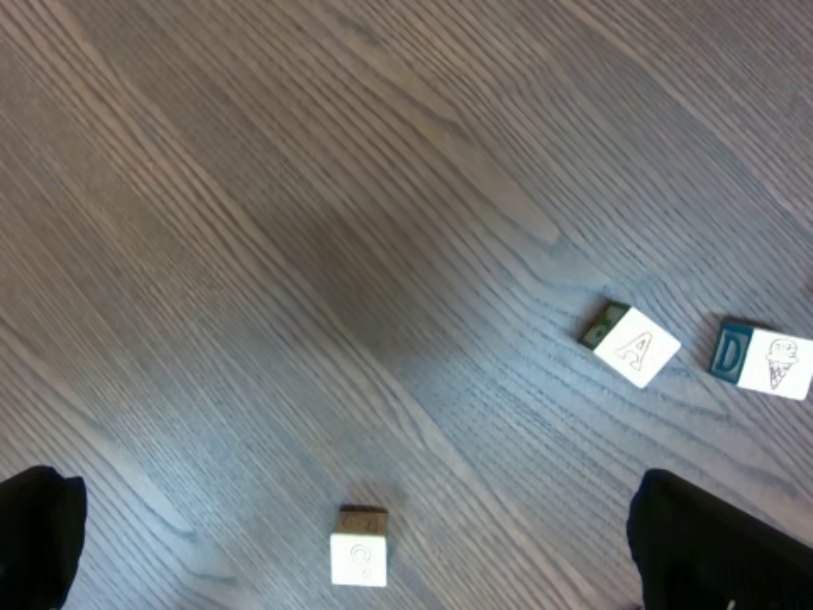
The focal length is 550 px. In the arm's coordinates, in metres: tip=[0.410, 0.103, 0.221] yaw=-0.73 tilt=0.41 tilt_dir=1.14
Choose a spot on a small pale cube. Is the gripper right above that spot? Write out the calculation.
Small pale cube: pixel (358, 539)
Going straight down, the gripper lands at: (383, 340)
Offset right in the image ≈ -0.011 m
Offset up in the image ≈ -0.108 m
Image right, in the arm's axes = (cos(yaw), sin(yaw)) = (cos(-0.73), sin(-0.73)) = (0.745, -0.667)
Image up, in the arm's axes = (-sin(yaw), cos(yaw)) = (0.667, 0.745)
Move = offset right × image right + offset up × image up = -0.011 × (0.745, -0.667) + (-0.108) × (0.667, 0.745) = (-0.080, -0.073) m
New position = tip + move = (0.410, 0.103) + (-0.080, -0.073) = (0.330, 0.030) m
Length of the move = √((-0.080)² + (-0.073)²) = 0.108 m
Lined up (within 0.02 m)? 0.108 ≥ 0.02, so no
